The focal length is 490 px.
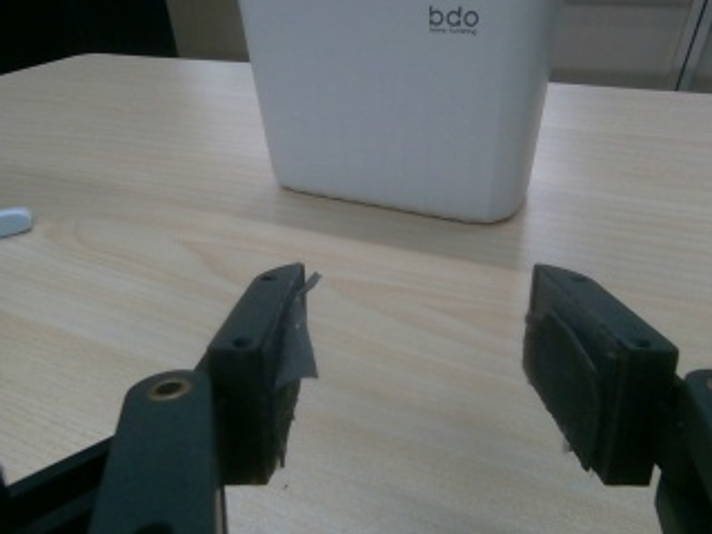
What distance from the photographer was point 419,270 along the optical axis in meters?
0.216

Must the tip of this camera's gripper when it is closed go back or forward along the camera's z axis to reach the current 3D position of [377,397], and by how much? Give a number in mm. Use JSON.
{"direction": "forward", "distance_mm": 50}

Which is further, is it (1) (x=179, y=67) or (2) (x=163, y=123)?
(1) (x=179, y=67)

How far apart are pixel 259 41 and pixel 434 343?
165mm

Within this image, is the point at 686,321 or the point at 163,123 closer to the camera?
the point at 686,321

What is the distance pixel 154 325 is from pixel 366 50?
14.8cm

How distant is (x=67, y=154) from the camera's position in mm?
346

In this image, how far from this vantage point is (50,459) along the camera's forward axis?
0.484 ft

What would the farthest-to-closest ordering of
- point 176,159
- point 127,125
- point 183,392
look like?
point 127,125, point 176,159, point 183,392

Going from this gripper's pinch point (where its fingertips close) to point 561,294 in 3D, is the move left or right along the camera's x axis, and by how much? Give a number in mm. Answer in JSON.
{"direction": "right", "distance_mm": 25}

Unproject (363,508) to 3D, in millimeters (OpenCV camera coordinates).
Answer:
(2, 66, 132)

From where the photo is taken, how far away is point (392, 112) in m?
0.226

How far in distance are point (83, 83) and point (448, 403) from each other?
514 millimetres

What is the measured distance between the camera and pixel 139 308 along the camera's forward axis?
0.207 m

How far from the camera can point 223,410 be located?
7.2 cm

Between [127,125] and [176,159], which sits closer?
[176,159]

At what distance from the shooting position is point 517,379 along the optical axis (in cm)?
16.4

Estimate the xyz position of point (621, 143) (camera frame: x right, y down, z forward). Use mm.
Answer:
(180, -84, 319)

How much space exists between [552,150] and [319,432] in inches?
9.93

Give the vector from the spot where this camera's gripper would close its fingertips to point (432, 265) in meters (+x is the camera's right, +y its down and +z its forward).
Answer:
(0.022, -0.007, 0.107)

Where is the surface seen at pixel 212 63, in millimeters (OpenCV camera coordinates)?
(-157, -224, 537)

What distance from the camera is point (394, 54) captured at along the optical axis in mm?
209

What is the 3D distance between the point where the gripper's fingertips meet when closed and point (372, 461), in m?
0.060

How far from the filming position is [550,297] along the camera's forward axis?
91 mm

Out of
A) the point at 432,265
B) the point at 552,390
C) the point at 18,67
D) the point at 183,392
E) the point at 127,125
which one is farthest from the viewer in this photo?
the point at 18,67

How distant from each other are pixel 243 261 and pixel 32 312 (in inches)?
3.52

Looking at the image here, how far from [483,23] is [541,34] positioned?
2.4cm
